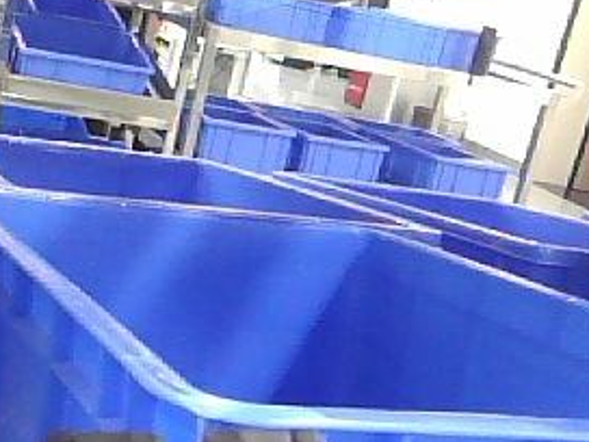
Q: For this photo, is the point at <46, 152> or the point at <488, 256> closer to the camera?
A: the point at <488, 256>
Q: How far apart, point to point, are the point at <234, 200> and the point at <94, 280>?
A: approximately 40.9 cm
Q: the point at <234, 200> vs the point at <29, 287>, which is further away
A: the point at <234, 200>
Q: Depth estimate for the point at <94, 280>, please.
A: approximately 68.2 cm
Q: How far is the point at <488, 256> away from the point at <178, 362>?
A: approximately 28.5 cm
